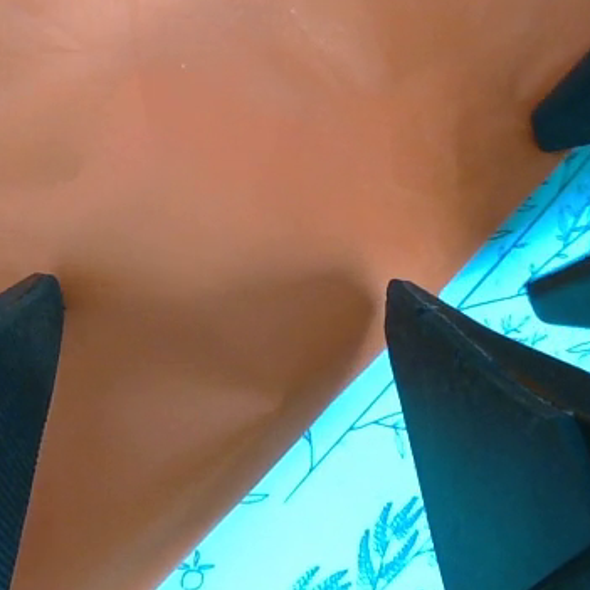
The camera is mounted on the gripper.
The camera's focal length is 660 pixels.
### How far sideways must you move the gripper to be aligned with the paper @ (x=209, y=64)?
0.4 centimeters left

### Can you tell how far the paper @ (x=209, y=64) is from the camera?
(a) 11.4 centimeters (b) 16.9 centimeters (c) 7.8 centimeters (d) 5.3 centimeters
(b)

